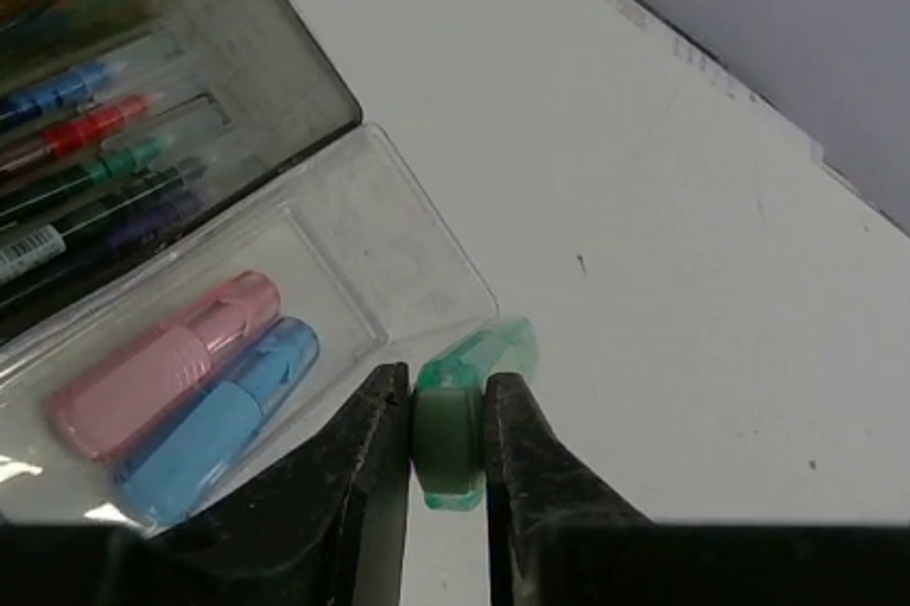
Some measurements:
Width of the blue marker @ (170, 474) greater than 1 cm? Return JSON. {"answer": true}
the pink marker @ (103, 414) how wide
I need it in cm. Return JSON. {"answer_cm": 2.4}
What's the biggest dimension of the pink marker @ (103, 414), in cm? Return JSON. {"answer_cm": 8.5}
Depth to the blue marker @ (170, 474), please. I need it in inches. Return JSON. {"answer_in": 10.2}
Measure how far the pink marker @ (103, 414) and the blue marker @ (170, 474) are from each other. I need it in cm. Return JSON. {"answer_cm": 2.7}
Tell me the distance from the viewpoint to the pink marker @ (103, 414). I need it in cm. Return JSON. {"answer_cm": 25.5}
